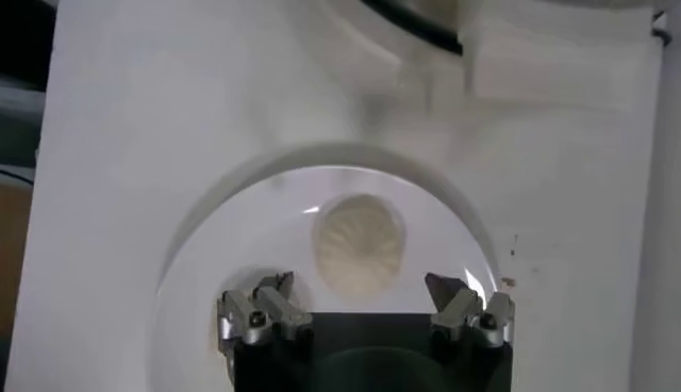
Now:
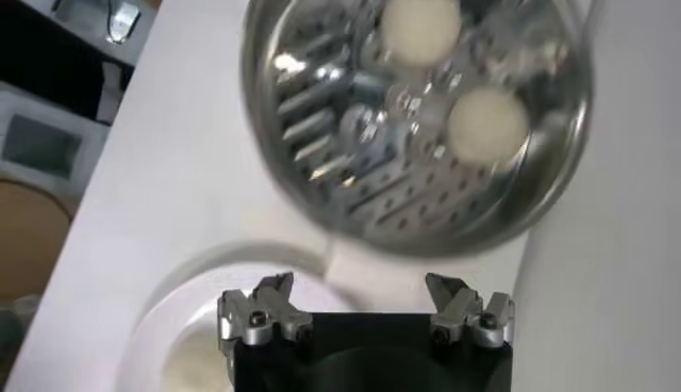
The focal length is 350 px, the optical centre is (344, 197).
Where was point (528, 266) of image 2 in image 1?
[665, 121]
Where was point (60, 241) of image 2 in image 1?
hidden
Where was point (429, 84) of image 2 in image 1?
out of view
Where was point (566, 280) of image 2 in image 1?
out of view
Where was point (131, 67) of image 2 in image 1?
hidden
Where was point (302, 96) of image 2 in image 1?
out of view
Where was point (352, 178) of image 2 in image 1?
out of view
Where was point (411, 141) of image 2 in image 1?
out of view
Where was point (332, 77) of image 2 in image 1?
out of view
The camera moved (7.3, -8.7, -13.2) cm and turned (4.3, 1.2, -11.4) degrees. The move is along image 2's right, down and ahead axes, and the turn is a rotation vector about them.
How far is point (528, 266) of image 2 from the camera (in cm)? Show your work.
In image 1: (665, 121)
Lens distortion: small
Without the rotation = (665, 121) rotated by (-4.3, -1.2, 11.4) degrees = (656, 211)
Disparity in x = 656 - 528 = 128 px
Pixels from centre = 656 - 344 = 312 px
Depth = (focal length * move right - pixels from centre * move ahead) / disparity = (350 * 7.3 - 312 * (-13.2)) / 128 = (2555 - (-4118.4)) / 128 = 6673.4 / 128 = 52.1 cm
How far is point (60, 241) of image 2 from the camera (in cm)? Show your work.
In image 1: hidden, so can't triangulate
Depth by eye ~ 104.2 cm
